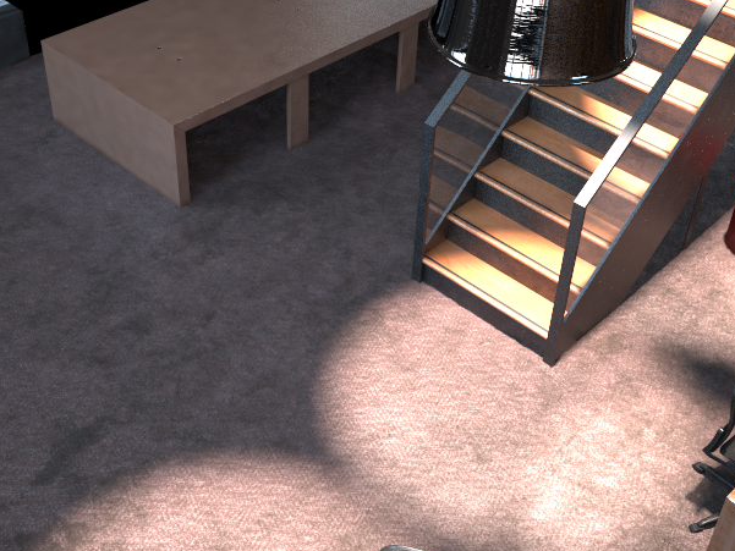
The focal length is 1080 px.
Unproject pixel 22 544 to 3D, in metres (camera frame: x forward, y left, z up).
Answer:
(5.78, 1.82, -1.42)

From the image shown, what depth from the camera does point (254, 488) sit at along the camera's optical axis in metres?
6.13

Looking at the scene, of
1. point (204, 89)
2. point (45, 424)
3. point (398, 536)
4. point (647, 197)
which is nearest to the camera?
point (398, 536)

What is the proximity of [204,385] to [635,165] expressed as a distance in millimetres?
2932

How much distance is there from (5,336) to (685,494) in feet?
14.0

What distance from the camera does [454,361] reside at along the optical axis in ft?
22.8

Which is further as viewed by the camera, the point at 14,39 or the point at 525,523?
the point at 14,39

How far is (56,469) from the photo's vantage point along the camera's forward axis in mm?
6168

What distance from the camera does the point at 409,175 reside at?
27.8 ft

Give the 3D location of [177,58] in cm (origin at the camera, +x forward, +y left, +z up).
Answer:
(828, 146, 167)

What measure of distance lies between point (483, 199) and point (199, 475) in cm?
274

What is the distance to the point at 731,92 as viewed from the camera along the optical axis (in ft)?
23.1

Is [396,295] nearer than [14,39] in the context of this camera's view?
Yes

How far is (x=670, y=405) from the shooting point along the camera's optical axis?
6.73m

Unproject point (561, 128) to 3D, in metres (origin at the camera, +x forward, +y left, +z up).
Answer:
(7.38, -1.33, 1.00)

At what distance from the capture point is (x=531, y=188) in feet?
23.9

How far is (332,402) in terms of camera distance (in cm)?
663

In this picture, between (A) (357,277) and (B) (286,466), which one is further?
(A) (357,277)

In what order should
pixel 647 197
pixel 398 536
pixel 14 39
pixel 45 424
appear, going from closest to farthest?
1. pixel 398 536
2. pixel 45 424
3. pixel 647 197
4. pixel 14 39

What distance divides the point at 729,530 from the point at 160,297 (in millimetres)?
3861

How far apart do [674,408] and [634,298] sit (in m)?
1.01

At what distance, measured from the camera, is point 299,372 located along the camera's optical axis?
6.81 meters

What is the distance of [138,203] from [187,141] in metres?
0.89
